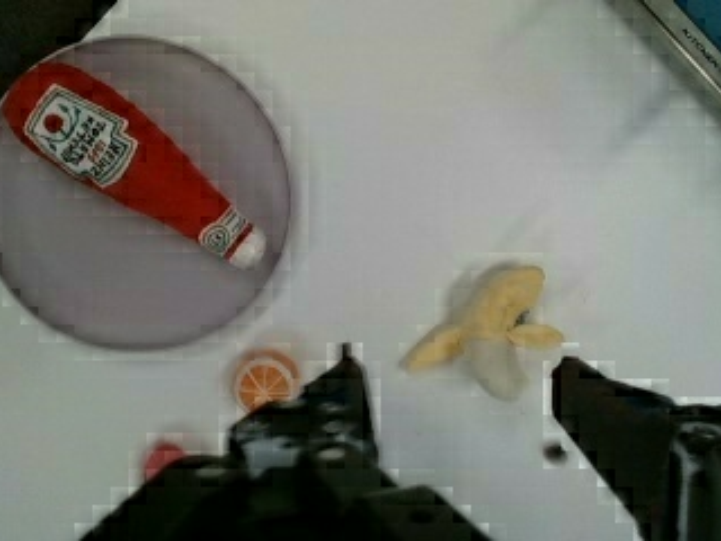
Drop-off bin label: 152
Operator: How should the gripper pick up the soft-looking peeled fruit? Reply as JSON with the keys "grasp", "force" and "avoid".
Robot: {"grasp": "close the jaws around the middle of the body", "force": "gentle", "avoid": "pulling on the loose peel flaps"}
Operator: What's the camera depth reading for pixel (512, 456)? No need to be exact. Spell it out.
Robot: five hundred eighty-three millimetres
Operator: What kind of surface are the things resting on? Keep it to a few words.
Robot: A plain white surface
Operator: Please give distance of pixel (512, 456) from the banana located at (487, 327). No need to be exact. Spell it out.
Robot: one hundred eight millimetres
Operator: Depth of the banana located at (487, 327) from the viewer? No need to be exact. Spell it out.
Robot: five hundred eighty-two millimetres
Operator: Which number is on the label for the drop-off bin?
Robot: The drop-off bin is labelled 152.
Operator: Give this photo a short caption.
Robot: Gripper above toy-like food items
